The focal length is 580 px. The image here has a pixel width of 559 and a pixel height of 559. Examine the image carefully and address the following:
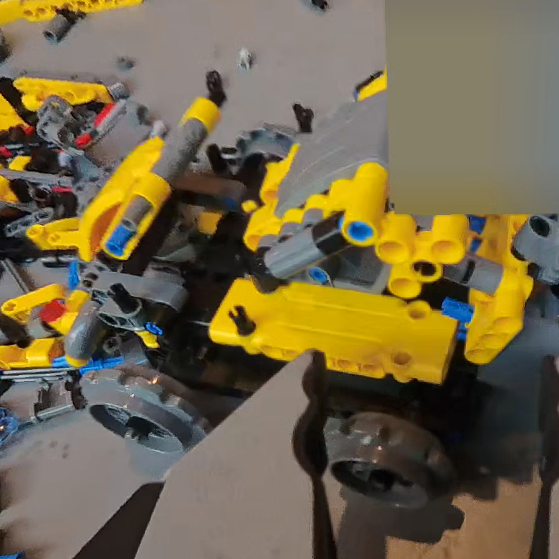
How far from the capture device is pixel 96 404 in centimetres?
18.7

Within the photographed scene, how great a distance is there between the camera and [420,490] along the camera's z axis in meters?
0.151

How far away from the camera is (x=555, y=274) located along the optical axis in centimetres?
13.6

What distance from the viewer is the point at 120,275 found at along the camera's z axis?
0.614 ft

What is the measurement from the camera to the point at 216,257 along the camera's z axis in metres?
0.192

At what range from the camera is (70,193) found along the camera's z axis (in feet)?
1.026

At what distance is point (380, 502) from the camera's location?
16.8cm

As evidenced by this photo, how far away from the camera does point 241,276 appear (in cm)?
18.2
